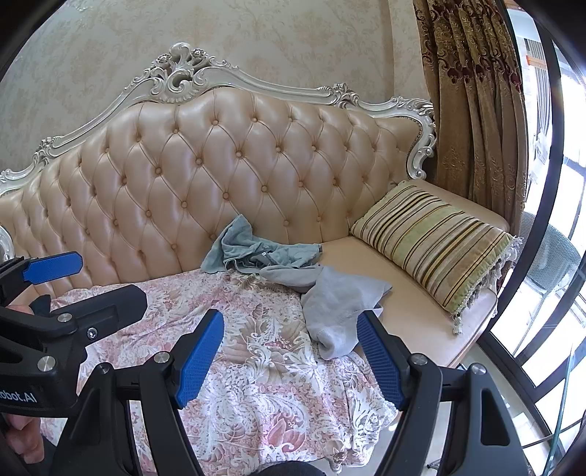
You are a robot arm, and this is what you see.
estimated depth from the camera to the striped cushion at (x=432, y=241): 52.9 cm
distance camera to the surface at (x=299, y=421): 28.1 cm
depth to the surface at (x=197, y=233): 68.7 cm
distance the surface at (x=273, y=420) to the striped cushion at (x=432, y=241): 56.9 cm
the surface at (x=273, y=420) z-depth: 28.3 cm
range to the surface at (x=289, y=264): 61.8 cm
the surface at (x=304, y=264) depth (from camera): 63.0 cm
